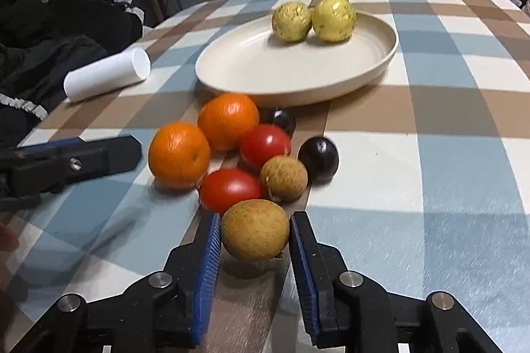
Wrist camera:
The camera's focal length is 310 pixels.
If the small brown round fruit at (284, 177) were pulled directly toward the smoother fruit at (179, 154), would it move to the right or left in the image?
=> left
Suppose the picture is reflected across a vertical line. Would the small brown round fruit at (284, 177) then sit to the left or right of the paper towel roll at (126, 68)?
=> left
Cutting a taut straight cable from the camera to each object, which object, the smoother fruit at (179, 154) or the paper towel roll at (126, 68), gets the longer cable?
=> the paper towel roll
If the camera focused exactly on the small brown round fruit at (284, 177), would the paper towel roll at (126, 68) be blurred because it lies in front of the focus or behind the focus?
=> behind the focus
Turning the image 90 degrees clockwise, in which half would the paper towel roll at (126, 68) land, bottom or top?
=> top
